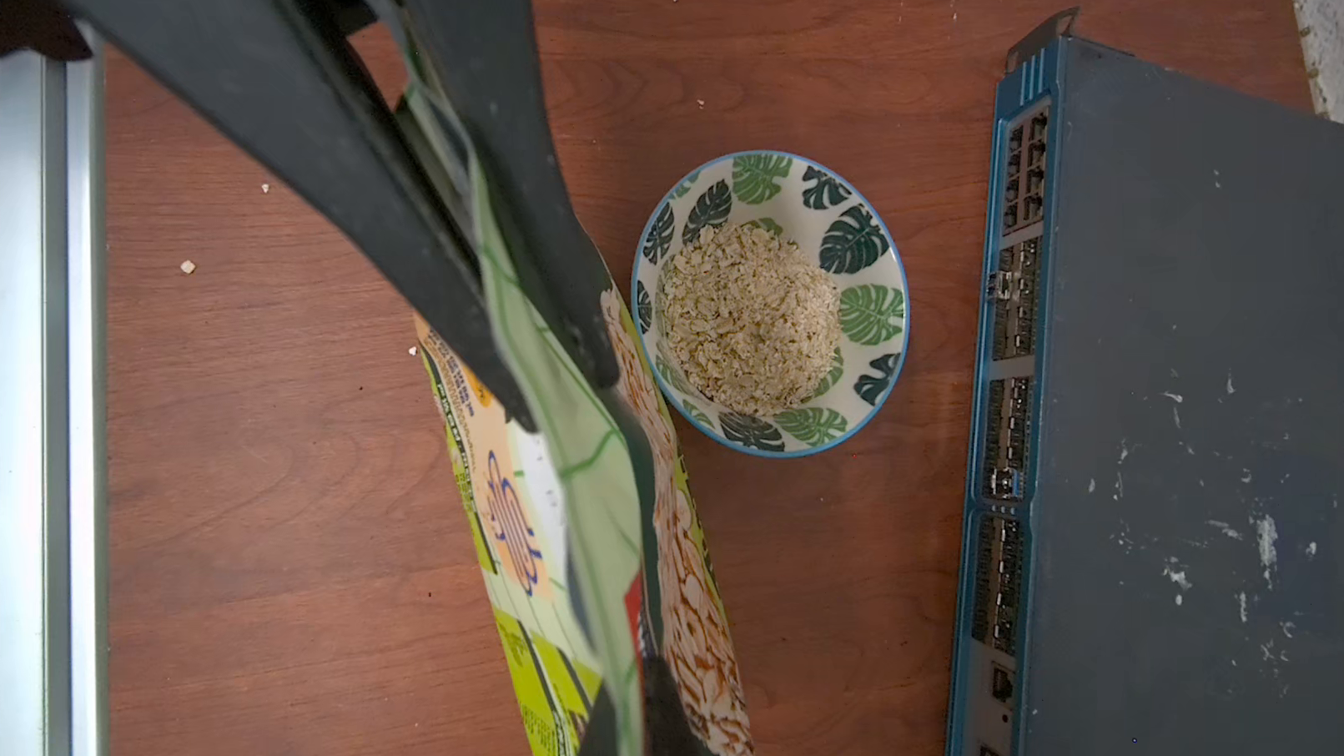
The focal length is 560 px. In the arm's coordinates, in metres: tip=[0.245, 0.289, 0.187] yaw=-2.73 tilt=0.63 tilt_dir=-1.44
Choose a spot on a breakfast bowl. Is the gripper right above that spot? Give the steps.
Breakfast bowl: pixel (866, 246)
Where the gripper would land: (571, 542)
Error right in the image ≈ 0.126 m
Error up in the image ≈ 0.127 m
Image right, in the arm's axes = (cos(yaw), sin(yaw)) = (cos(-2.73), sin(-2.73)) = (-0.916, -0.400)
Image up, in the arm's axes = (-sin(yaw), cos(yaw)) = (0.400, -0.916)
Move = error right × image right + error up × image up = 0.126 × (-0.916, -0.400) + 0.127 × (0.400, -0.916) = (-0.065, -0.167) m
Target = tip + move = (0.245, 0.289) + (-0.065, -0.167) = (0.180, 0.122) m
Length of the move = √((-0.065)² + (-0.167)²) = 0.179 m
Lined up (within 0.02 m)? 0.179 ≥ 0.02, so no
